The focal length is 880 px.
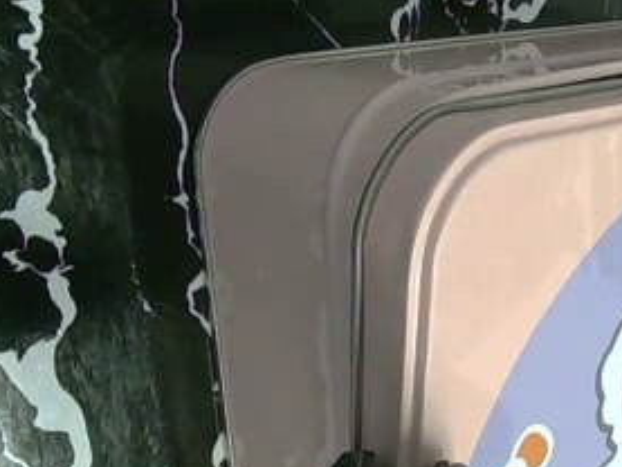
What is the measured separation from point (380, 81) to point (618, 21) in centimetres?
12.7

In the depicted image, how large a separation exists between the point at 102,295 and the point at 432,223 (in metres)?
0.076

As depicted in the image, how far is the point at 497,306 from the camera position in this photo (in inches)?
5.50

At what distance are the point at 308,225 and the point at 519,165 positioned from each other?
0.036 m

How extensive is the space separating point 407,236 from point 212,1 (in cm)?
7.3

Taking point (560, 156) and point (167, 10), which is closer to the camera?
point (560, 156)

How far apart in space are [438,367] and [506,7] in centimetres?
12.0

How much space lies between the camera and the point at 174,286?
185 mm

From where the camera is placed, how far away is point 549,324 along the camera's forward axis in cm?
15.0

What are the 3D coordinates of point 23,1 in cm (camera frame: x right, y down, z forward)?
(-4.7, -3.8, 15.8)

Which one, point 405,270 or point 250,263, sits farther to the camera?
point 250,263

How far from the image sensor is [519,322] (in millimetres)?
144

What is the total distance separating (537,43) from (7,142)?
109mm

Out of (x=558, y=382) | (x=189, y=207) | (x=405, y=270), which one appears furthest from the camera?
(x=189, y=207)

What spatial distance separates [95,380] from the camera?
0.179m

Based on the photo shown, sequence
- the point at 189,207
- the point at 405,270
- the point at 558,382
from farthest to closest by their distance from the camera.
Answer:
the point at 189,207
the point at 558,382
the point at 405,270

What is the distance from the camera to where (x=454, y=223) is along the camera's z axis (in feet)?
0.422

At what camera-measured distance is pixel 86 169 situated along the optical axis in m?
0.169

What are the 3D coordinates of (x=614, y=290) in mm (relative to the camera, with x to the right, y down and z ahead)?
(57, 10, 160)

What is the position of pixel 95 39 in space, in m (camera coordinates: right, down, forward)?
(-0.037, -0.033, 0.166)

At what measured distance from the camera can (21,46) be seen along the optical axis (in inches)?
6.27

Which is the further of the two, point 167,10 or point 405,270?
point 167,10

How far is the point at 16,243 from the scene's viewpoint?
0.164 meters
